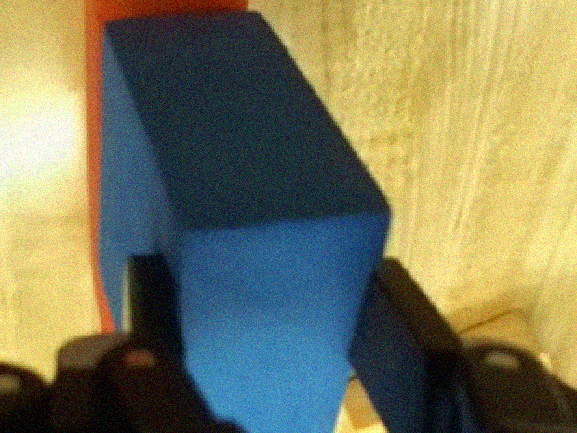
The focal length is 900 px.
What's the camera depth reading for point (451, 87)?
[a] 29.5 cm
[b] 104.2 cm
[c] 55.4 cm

a

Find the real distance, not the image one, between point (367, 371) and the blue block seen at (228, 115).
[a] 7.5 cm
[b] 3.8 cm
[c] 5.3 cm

c

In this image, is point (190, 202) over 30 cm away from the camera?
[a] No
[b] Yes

a

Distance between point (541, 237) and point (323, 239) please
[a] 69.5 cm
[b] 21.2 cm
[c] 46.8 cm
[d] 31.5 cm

b

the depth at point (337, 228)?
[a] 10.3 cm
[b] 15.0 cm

b

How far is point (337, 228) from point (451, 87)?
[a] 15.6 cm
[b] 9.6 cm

a

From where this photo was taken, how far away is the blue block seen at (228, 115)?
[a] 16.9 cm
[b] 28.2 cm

a

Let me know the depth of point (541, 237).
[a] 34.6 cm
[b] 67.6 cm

a

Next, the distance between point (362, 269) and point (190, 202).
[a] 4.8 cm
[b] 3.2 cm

b

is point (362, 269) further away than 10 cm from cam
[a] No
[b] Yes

b

